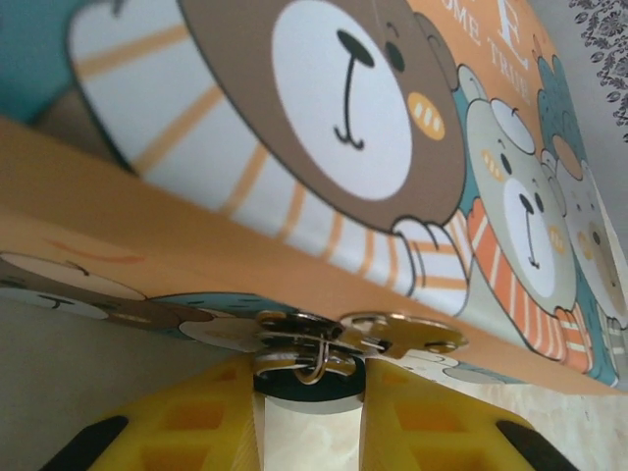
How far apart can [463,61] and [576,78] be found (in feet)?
2.03

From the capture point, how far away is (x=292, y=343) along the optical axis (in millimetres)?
79

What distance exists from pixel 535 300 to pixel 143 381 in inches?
3.30

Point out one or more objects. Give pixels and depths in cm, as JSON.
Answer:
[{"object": "padlock", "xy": [309, 384], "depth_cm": 7.7}]

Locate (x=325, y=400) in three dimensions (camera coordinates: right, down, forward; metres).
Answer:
(0.004, 0.034, 0.081)

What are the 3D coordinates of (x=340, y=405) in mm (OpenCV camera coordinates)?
(7, 37, 85)

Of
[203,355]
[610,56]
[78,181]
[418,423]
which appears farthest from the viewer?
[610,56]

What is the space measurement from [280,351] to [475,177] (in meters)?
0.05

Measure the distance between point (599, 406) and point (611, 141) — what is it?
41.3 cm

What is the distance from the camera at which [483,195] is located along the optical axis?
0.06m

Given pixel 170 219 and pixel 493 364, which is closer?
pixel 170 219

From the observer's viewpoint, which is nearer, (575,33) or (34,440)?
(34,440)

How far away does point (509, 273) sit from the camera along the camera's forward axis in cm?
6.0

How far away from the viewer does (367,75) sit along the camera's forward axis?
4.8 cm

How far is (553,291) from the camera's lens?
0.240 feet

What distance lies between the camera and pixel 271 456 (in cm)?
10.5

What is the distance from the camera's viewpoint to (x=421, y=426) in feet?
0.23

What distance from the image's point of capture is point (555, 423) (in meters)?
0.23
